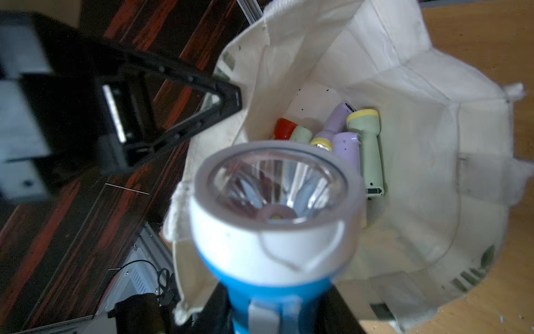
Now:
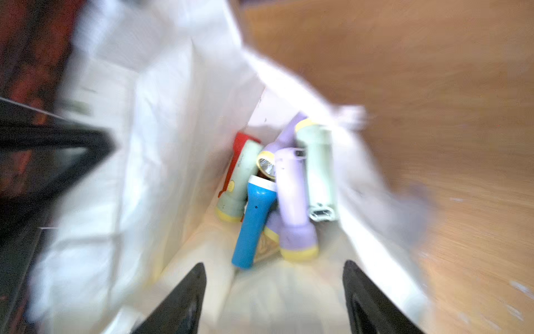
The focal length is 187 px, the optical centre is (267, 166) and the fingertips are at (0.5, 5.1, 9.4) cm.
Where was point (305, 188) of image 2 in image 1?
[361, 168]
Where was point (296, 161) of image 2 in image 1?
[357, 143]
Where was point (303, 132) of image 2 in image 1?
[359, 121]
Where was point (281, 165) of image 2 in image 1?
[343, 146]
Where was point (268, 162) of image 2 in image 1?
[323, 147]
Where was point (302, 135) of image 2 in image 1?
[356, 124]
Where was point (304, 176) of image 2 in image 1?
[361, 158]
